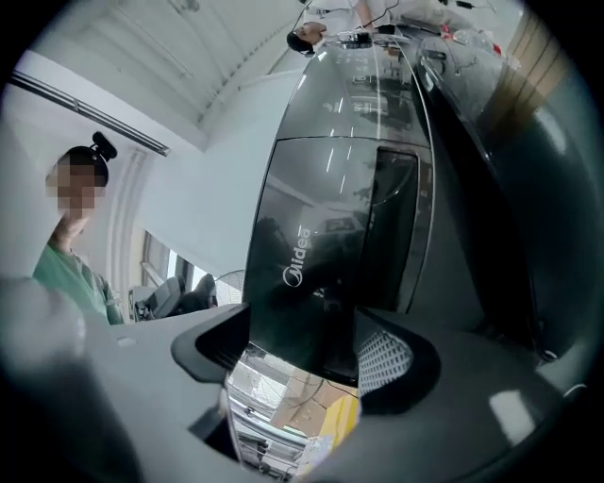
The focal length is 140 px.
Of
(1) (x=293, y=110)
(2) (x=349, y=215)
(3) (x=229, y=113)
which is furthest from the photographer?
(3) (x=229, y=113)

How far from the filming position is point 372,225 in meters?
0.097

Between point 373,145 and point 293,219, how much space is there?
0.089 metres

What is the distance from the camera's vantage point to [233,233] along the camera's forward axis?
104.1 cm

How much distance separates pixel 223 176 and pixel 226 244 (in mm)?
619

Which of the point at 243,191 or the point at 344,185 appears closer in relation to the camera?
the point at 344,185

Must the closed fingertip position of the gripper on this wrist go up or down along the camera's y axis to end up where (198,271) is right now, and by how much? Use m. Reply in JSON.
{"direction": "down", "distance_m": 0.396}

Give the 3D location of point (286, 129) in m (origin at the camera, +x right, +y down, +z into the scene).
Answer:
(-0.013, -0.102, 0.119)

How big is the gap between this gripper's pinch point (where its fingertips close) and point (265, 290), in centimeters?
2.6

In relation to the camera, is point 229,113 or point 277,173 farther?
point 229,113

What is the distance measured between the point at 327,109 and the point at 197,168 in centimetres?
177.3

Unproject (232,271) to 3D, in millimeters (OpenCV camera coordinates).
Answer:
(-515, 275, 1016)

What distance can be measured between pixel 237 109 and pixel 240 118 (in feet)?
0.734

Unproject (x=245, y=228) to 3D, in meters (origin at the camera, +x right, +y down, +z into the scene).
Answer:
(-0.397, -0.049, 1.010)

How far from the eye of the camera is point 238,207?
41.40 inches

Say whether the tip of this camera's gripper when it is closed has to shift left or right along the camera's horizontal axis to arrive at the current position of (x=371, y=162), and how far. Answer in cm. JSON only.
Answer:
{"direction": "right", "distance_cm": 6.2}

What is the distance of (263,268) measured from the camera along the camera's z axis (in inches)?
4.68

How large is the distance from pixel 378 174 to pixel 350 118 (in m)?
0.061

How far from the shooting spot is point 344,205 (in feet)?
0.334

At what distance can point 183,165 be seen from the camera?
141.4 centimetres

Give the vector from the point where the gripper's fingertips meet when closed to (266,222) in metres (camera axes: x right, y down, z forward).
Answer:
(-0.021, -0.064, 0.013)

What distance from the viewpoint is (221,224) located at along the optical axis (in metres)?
1.089

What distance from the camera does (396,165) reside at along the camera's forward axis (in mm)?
91

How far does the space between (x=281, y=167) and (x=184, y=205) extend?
5.703 feet

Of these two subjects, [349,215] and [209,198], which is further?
[209,198]

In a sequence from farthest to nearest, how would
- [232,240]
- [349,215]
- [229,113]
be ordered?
[229,113] > [232,240] > [349,215]

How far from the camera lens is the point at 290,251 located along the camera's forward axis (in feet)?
0.368
